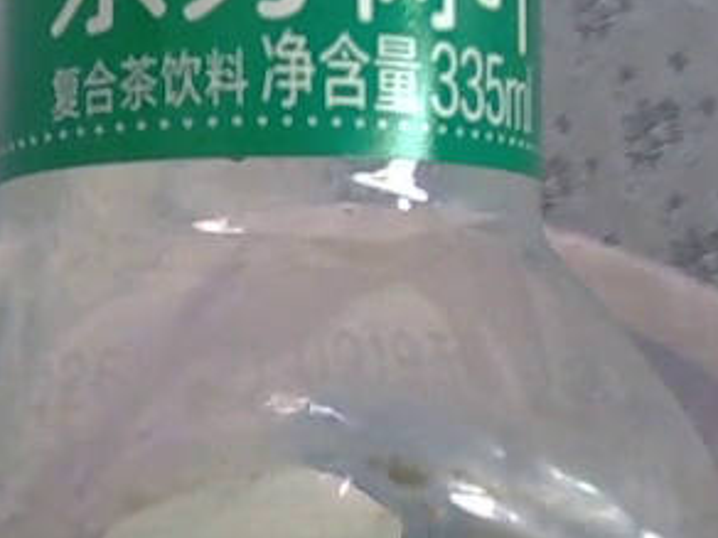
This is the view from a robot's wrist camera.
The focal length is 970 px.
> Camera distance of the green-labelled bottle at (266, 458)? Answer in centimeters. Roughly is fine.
Looks like 6 centimeters.
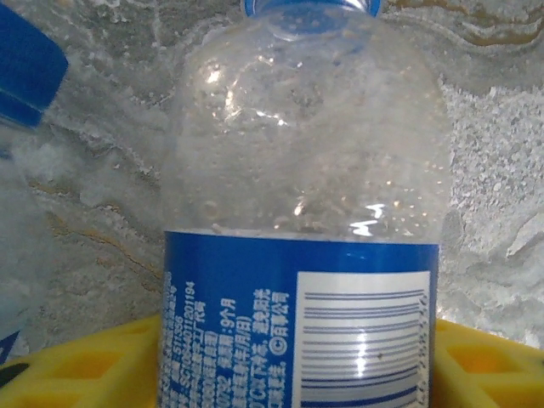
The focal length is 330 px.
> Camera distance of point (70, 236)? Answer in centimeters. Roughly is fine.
Looks like 9 centimeters.
